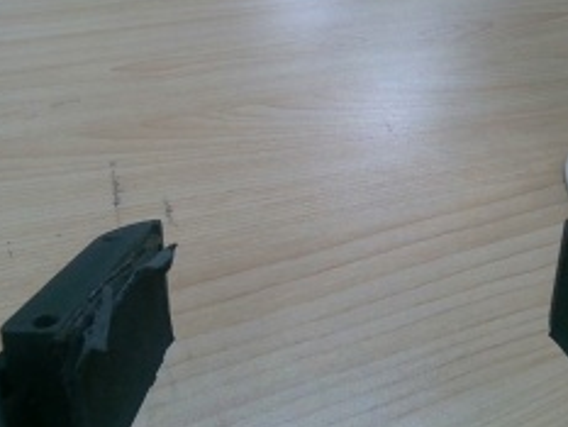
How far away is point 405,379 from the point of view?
0.595 feet

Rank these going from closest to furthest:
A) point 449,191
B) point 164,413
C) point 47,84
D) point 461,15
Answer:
1. point 164,413
2. point 449,191
3. point 47,84
4. point 461,15

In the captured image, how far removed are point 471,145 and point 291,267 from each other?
0.411 feet

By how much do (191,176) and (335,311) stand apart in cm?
9.5

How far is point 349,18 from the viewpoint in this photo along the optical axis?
36.3 cm

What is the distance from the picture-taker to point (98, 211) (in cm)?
23.0

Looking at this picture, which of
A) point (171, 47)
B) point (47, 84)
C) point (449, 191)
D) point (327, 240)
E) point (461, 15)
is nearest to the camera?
point (327, 240)

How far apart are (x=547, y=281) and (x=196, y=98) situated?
0.642 feet

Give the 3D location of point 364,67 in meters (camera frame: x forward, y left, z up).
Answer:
(0.319, -0.049, 0.088)

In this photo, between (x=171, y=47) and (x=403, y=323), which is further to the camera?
(x=171, y=47)

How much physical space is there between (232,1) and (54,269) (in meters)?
0.24

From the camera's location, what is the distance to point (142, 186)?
0.24 metres

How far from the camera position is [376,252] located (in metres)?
0.22

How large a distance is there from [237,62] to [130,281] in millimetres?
257

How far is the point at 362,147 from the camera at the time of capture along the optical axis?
267mm

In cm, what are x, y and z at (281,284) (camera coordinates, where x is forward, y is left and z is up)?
(20.7, 0.1, -2.8)

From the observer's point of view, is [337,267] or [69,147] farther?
[69,147]

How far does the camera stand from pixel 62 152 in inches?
10.04

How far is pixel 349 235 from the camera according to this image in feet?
0.74

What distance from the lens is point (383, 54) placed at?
1.086 feet

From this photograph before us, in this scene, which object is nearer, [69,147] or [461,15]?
[69,147]

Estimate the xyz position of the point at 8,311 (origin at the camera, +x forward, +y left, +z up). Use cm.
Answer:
(19.5, 10.0, -3.5)
